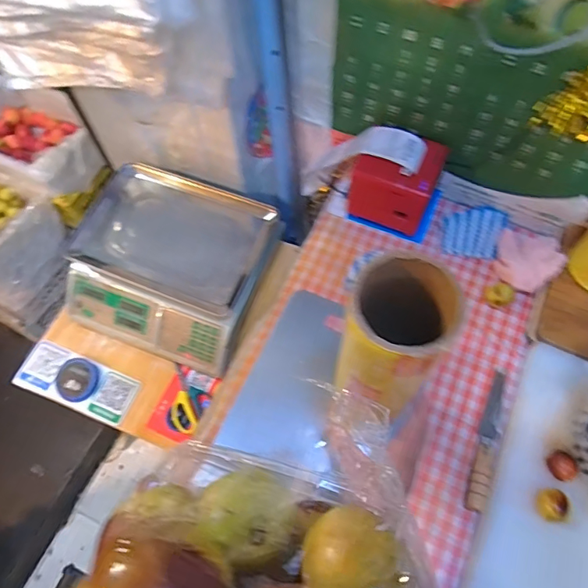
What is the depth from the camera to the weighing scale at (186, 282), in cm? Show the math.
Edge pixels: (77, 227), (253, 297)
Real span across the line of sight ≈ 35.7 cm
Apparent span = √((253 - 77)² + (297 - 227)²) = 189 px
Focal length ≈ 470 px
Distance from the camera = focal length × real span / apparent span = 470 × 35.7 / 189 = 88.8 cm
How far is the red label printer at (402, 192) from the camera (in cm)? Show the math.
Edge pixels: (429, 140), (397, 232)
Real span across the line of sight ≈ 15.8 cm
Apparent span = √((429 - 397)² + (232 - 140)²) = 97 px
Distance from the camera = focal length × real span / apparent span = 470 × 15.8 / 97 = 76.6 cm
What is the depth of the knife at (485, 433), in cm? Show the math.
Edge pixels: (503, 372), (472, 511)
Real span across the line of sight ≈ 19.4 cm
Apparent span = √((503 - 472)² + (511 - 372)²) = 142 px
Distance from the camera = focal length × real span / apparent span = 470 × 19.4 / 142 = 64.2 cm
